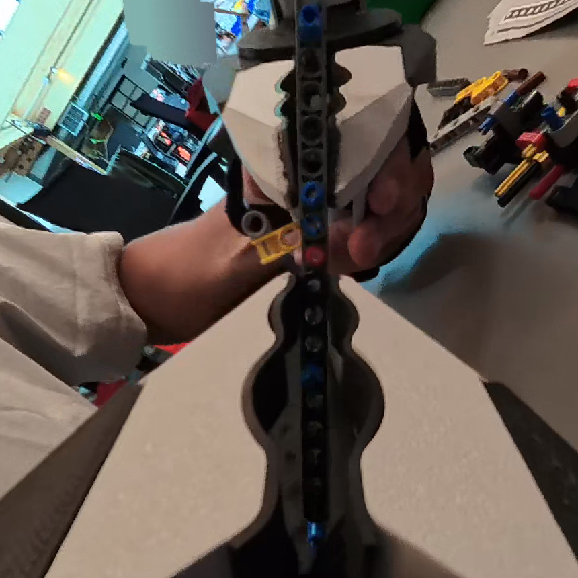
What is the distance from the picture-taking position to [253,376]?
0.315 feet

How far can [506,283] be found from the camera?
22.2 cm

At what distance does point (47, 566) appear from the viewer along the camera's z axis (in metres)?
0.065

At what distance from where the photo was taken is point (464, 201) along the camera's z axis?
287 mm

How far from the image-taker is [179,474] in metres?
0.077

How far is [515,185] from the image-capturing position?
9.43 inches

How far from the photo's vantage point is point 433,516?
0.068 meters

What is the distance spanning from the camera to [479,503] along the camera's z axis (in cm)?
7.0

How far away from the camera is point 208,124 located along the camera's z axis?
318.5 cm
